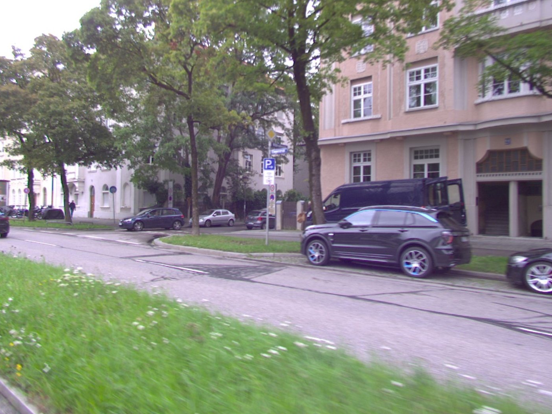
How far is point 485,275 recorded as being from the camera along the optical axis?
998cm

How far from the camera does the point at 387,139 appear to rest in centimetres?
1961

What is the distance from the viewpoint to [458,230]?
8.95m

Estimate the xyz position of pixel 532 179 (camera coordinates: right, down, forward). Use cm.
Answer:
(1050, -110, 1631)

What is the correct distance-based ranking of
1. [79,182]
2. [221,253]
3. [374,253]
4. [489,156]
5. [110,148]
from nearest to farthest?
[374,253] → [221,253] → [489,156] → [110,148] → [79,182]

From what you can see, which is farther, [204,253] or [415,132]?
[415,132]

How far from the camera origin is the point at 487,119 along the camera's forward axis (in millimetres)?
16763

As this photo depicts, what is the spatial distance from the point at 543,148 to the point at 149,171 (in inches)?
933

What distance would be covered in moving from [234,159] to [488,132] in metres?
28.7

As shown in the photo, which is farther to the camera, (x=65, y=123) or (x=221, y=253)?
(x=65, y=123)

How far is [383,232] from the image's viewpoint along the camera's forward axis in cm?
970

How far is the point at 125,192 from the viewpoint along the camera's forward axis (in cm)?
3621

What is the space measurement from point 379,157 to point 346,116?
120 inches

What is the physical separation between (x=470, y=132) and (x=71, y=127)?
22119 mm

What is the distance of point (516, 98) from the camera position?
16105mm

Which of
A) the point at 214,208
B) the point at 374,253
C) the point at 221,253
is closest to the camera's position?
the point at 374,253

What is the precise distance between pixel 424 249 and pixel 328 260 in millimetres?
2558

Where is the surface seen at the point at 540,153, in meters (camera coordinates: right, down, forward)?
(10.61, -2.09, 16.01)

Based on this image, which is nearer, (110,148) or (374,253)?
(374,253)

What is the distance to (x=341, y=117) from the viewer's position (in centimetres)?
2156

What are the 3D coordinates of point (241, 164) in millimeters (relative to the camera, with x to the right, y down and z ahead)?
(-3732, -4518, 42345)

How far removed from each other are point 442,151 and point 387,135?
483cm

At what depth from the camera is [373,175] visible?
80.8 ft
